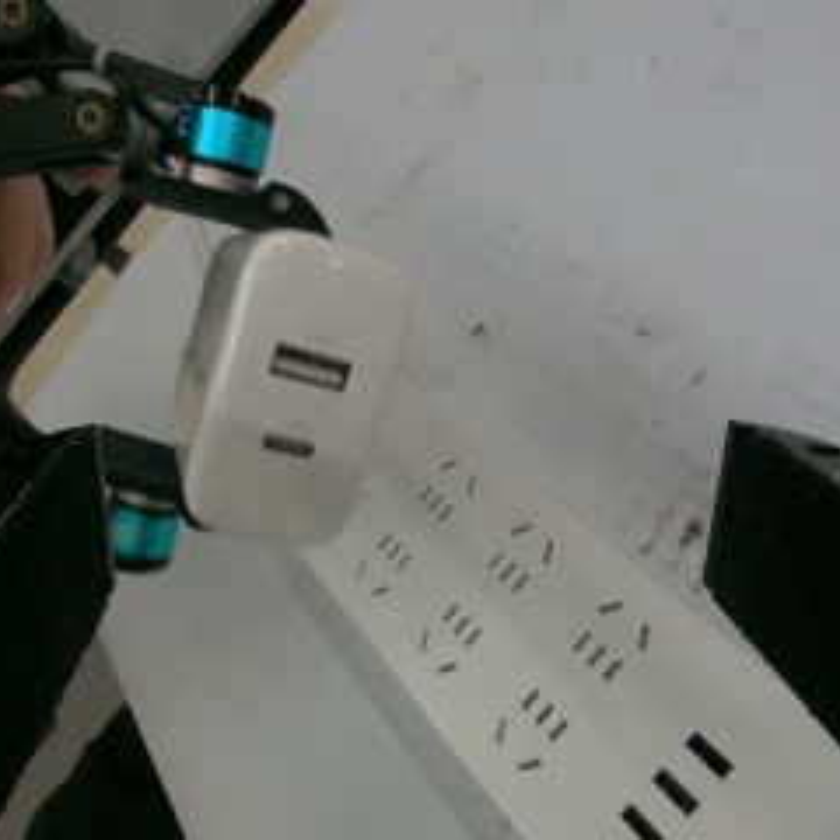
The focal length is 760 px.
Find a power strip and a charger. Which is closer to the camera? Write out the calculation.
Power strip: pixel (593, 719), depth ≈ 23.3 cm
Charger: pixel (299, 327), depth ≈ 11.2 cm
Comparison: 11.2 < 23.3
Closer to the camera: charger
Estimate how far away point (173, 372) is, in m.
0.49
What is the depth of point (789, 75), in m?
0.32
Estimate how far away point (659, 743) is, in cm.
21.9
